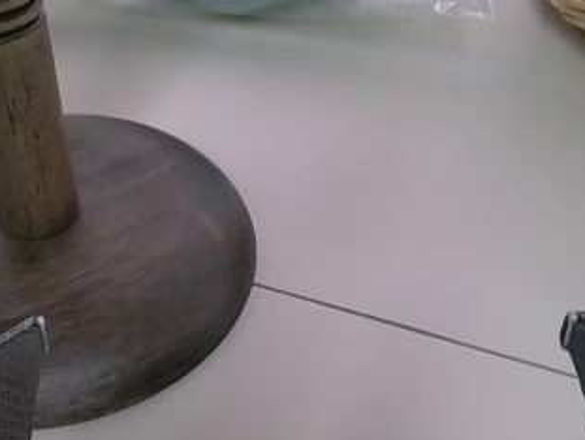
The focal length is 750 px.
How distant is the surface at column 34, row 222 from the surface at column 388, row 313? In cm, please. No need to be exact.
Just about 11 centimetres.
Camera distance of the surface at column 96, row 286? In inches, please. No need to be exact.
Roughly 9 inches from the viewpoint.
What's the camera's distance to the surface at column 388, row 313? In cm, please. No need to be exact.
It's about 23 centimetres away.
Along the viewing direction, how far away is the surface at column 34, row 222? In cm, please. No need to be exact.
22 centimetres, roughly.
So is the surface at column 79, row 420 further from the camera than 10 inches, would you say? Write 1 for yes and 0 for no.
0
